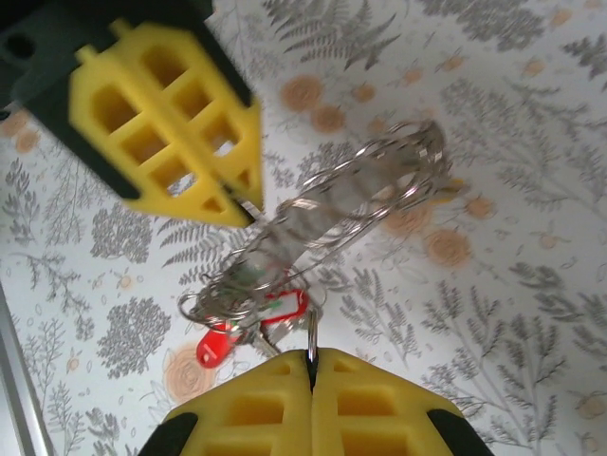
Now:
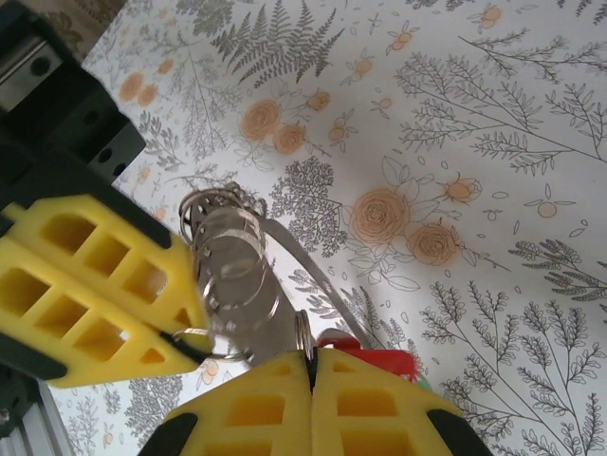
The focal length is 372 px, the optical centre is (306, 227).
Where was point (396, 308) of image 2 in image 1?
[403, 295]
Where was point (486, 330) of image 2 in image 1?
[478, 329]
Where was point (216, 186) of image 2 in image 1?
hidden
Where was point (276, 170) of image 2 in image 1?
[309, 145]
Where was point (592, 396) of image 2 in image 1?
[552, 397]
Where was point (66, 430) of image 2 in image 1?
[22, 349]
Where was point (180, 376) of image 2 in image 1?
[169, 317]
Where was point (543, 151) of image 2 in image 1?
[554, 193]
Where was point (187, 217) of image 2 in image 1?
hidden
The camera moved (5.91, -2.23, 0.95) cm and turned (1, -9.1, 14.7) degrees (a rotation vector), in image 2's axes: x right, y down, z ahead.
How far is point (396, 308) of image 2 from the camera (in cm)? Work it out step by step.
In image 1: (403, 295)
Lens distortion: small
Without the rotation = (403, 295) rotated by (-1, 9.1, -14.7) degrees = (485, 270)
Disparity in x = 485 - 396 = 89 px
Pixels from centre = 485 - 306 = 179 px
Depth = (focal length × move right - pixels from centre × move ahead) / disparity = (372 × 5.91 - 179 × 0.95) / 89 = (2198.52 - 170.05) / 89 = 2028.47 / 89 = 22.8 cm
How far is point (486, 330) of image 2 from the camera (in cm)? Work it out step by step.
In image 1: (478, 329)
Lens distortion: small
Without the rotation = (478, 329) rotated by (-1, 9.1, -14.7) degrees = (581, 286)
Disparity in x = 581 - 486 = 95 px
Pixels from centre = 581 - 306 = 275 px
Depth = (focal length × move right - pixels from centre × move ahead) / disparity = (372 × 5.91 - 275 × 0.95) / 95 = (2198.52 - 261.25) / 95 = 1937.27 / 95 = 20.4 cm
